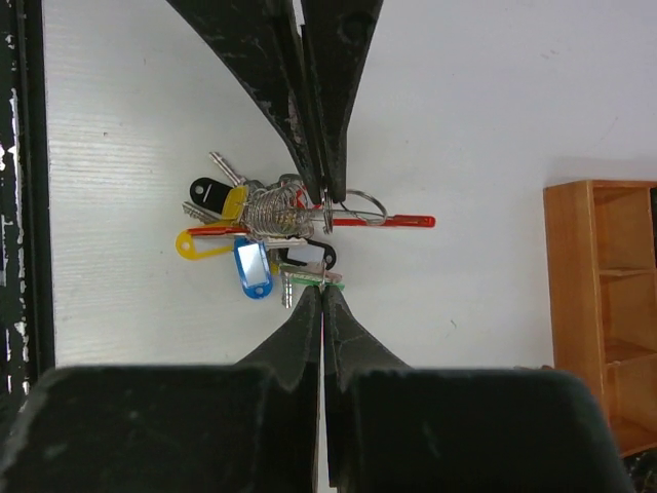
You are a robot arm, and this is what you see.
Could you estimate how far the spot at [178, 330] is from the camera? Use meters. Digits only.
0.275
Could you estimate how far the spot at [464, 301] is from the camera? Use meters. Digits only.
0.364
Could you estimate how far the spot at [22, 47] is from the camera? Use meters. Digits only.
0.249
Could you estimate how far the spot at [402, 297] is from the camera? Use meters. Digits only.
0.340
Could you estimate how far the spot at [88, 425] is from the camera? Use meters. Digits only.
0.031
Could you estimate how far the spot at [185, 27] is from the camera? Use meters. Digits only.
0.285
